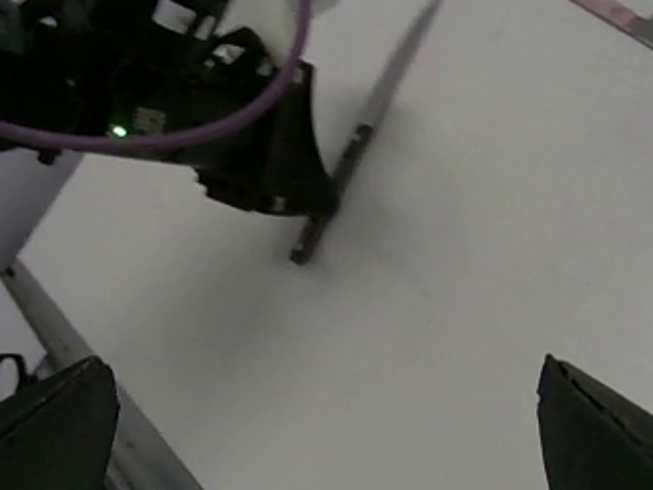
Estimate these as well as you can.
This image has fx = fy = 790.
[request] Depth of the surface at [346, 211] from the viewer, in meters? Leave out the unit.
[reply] 0.575
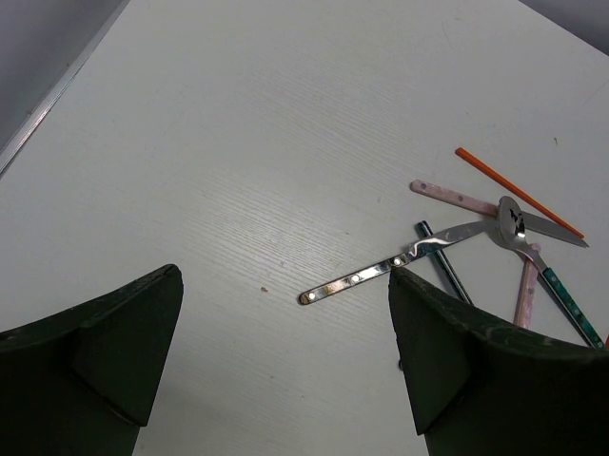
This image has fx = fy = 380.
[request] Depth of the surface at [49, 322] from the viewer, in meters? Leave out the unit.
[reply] 0.088
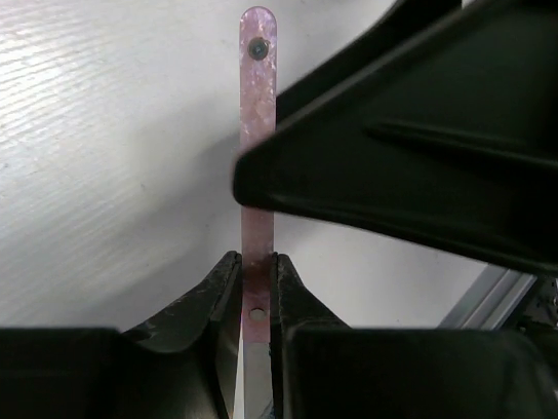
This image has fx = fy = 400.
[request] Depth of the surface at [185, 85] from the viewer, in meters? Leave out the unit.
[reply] 0.206
